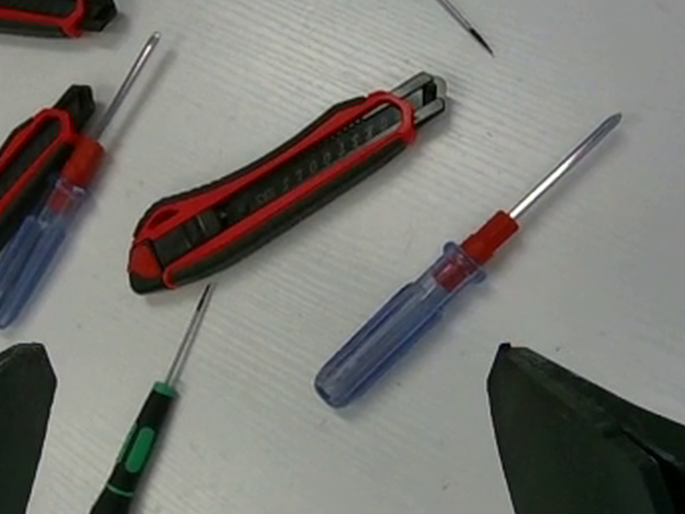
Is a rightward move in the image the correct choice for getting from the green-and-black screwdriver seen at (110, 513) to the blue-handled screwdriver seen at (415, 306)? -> Yes.
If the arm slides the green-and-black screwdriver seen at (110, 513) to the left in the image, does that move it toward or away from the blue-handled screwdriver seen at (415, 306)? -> Away from.
